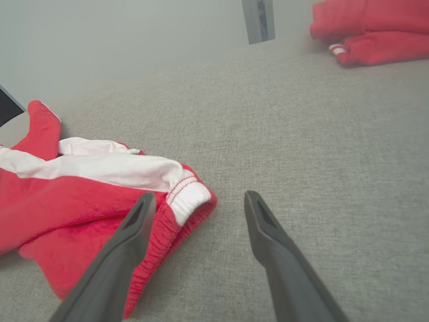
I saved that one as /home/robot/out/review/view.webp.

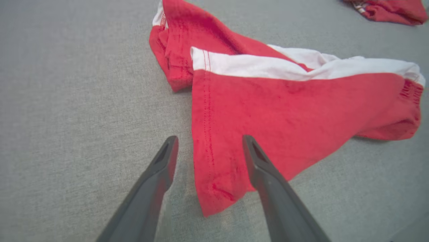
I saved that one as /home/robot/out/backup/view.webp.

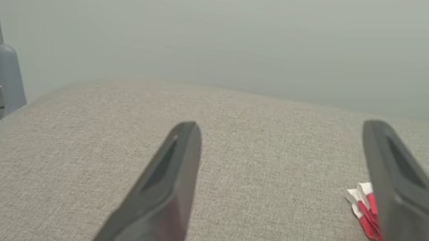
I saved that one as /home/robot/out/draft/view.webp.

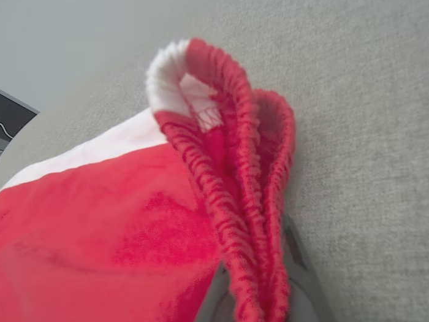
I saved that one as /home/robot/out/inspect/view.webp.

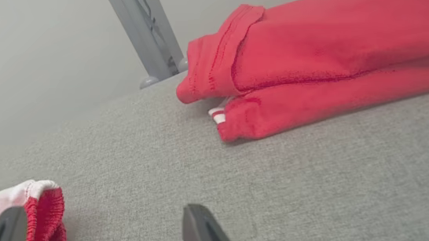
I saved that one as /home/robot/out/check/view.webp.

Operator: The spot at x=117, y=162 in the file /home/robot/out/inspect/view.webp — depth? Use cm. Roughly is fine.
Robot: 18
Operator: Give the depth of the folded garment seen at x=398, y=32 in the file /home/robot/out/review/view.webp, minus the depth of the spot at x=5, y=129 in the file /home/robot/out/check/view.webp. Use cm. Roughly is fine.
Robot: -52
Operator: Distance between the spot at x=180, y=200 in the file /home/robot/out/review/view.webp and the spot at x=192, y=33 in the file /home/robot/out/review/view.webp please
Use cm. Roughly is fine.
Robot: 62
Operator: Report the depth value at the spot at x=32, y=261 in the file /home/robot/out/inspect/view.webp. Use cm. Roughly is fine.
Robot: 17
